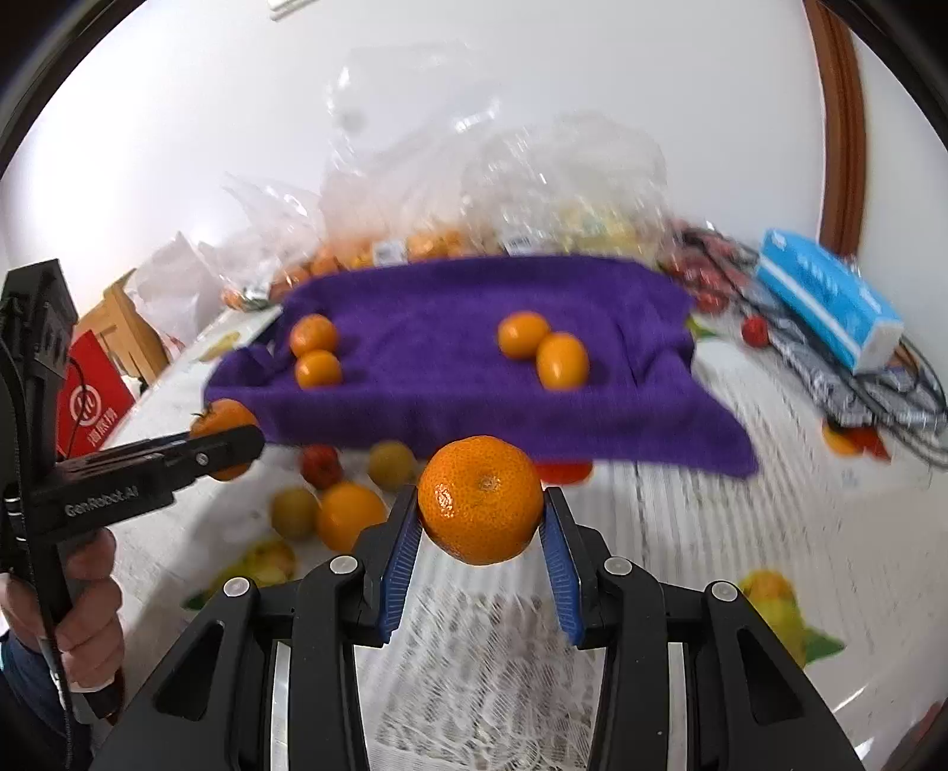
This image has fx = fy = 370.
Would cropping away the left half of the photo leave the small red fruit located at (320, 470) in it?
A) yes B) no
B
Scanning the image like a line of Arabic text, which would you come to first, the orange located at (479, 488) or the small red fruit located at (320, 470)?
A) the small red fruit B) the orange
B
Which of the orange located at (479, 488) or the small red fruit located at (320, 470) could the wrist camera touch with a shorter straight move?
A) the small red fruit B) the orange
B
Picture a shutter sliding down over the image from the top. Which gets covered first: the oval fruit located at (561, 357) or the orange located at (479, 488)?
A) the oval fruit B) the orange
A
